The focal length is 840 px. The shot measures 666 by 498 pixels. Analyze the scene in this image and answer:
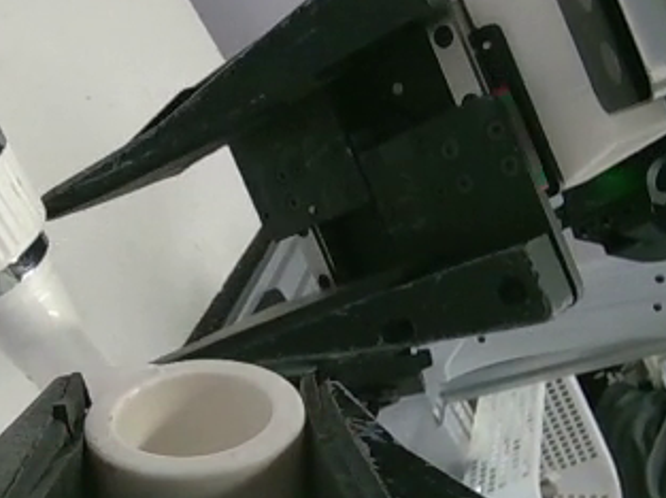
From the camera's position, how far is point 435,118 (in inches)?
9.23

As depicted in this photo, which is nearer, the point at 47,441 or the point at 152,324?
the point at 47,441

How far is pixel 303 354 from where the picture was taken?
0.773 feet

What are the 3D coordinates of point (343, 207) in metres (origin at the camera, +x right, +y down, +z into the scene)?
(0.003, -0.012, 0.261)

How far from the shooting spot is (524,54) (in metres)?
0.23

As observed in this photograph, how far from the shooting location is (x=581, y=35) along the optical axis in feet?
0.72

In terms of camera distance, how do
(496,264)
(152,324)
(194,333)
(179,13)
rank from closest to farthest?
(496,264) → (152,324) → (194,333) → (179,13)

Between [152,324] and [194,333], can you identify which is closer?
[152,324]

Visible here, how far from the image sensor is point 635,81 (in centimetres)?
21.3

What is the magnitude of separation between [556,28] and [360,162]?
0.06 metres

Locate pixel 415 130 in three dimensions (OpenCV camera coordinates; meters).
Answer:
(0.022, -0.032, 0.238)

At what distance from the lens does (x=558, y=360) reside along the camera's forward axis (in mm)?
597

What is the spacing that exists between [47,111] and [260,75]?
0.37 metres

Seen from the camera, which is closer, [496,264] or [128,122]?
[496,264]

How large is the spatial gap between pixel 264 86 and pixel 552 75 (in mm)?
75

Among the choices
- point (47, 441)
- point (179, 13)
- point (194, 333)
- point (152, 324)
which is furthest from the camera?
point (179, 13)

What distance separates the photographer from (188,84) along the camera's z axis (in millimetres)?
732

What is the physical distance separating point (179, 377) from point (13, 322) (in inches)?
3.35

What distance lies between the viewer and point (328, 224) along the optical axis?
0.27m

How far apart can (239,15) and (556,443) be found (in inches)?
28.78

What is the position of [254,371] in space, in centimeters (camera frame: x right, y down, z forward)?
(-1.3, 2.0, 13.3)

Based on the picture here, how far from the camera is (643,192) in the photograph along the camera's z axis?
1.071ft
